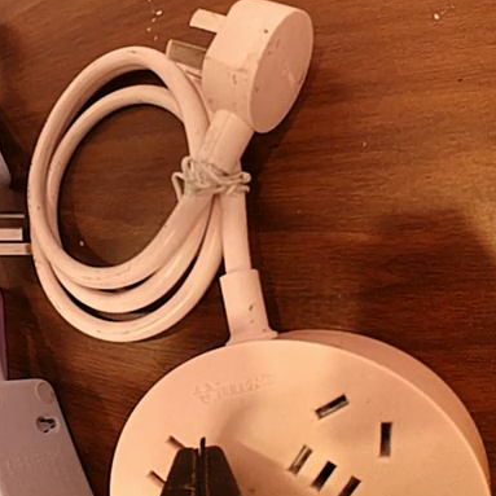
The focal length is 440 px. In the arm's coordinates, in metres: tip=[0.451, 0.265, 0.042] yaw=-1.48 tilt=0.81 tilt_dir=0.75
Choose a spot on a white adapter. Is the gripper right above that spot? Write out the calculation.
White adapter: pixel (25, 488)
Spot straight below the gripper: (260, 434)
Offset right in the picture ~ -0.073 m
Offset up in the picture ~ -0.025 m
Picture right, in the arm's axes = (cos(yaw), sin(yaw)) = (cos(-1.48), sin(-1.48)) = (0.091, -0.996)
Picture up, in the arm's axes = (-sin(yaw), cos(yaw)) = (0.996, 0.091)
Move = offset right * picture right + offset up * picture up = -0.073 * (0.091, -0.996) + (-0.025) * (0.996, 0.091) = (-0.032, 0.070) m
Target = tip + move = (0.451, 0.265) + (-0.032, 0.070) = (0.419, 0.335) m
Length of the move = sqrt((-0.032)**2 + 0.070**2) = 0.077 m
Lined up (within 0.02 m)? 0.077 >= 0.02, so no
